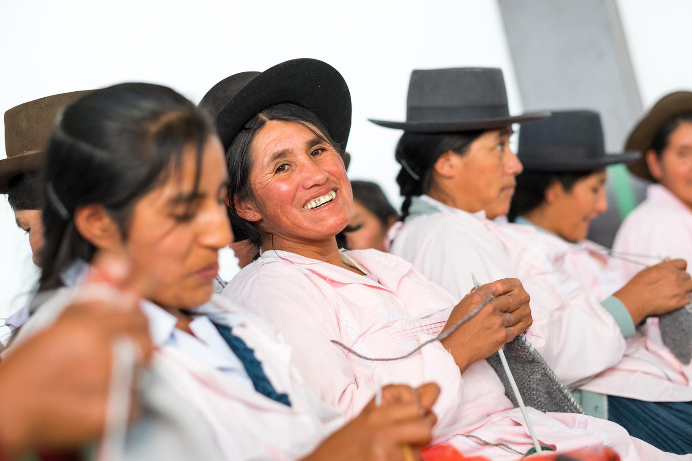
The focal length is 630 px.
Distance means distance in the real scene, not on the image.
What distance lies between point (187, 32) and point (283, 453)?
9.00ft

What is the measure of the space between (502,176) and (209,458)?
6.82ft

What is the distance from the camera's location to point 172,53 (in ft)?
10.9

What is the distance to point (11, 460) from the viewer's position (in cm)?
86

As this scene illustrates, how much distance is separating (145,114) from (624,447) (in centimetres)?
150

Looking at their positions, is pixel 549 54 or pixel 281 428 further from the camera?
pixel 549 54

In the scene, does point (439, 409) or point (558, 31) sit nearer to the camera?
point (439, 409)

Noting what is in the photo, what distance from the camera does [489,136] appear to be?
2.78 metres

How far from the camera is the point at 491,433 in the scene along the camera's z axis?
1674 mm

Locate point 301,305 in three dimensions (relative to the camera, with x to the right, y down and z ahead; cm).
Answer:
(-12, 20, 171)

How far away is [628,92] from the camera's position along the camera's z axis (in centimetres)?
493

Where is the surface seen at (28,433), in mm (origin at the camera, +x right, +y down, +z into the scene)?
(-410, 263, 819)

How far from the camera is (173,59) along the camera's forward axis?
3.33 metres

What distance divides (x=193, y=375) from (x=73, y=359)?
31 centimetres

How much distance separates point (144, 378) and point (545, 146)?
3.18m

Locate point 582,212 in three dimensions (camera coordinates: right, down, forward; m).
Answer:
(1.35, -0.10, 3.61)

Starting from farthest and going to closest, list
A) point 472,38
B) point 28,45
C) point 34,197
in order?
point 472,38 > point 28,45 > point 34,197

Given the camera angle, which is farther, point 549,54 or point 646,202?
point 549,54

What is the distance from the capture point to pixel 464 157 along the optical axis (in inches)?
109

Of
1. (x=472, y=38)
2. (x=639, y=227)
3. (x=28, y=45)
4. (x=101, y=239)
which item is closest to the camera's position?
(x=101, y=239)

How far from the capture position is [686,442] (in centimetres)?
229

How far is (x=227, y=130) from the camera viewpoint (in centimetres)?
197

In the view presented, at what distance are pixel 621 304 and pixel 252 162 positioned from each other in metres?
1.61
